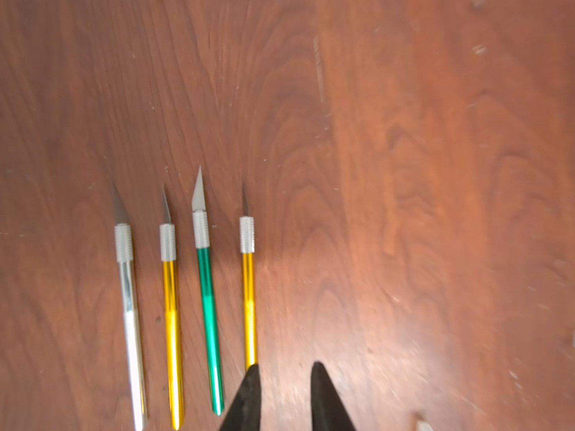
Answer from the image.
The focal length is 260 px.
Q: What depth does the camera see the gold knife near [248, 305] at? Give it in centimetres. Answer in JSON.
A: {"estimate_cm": 16.2}
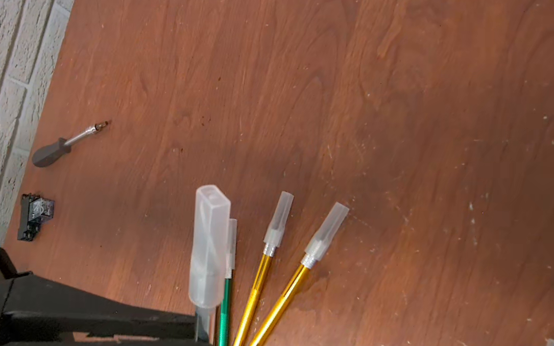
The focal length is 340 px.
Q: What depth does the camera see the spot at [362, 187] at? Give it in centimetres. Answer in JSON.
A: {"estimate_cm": 26.2}
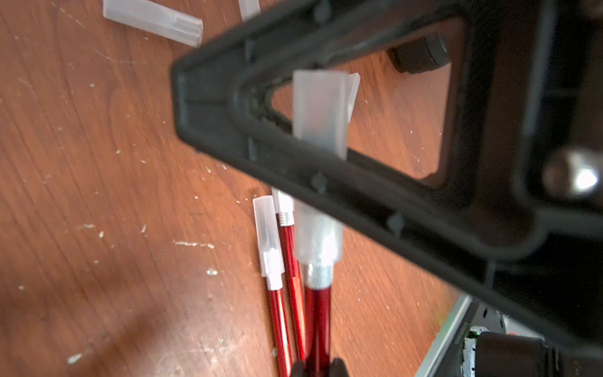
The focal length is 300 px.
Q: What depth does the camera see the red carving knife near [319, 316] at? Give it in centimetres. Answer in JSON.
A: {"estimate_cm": 8.0}
